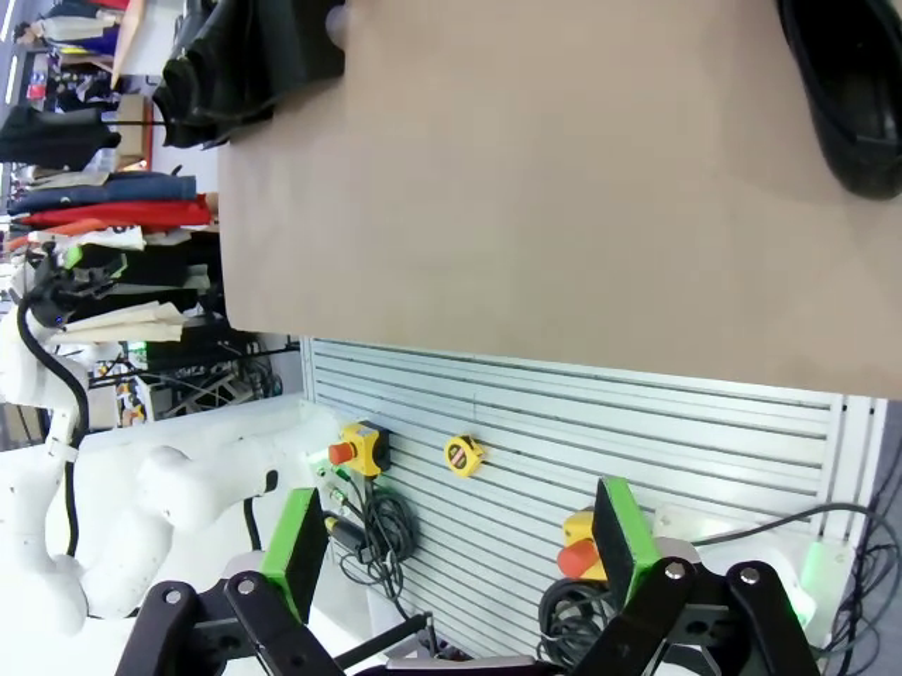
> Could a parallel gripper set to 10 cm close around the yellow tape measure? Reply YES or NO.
YES
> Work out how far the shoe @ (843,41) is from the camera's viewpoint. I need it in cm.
19.7
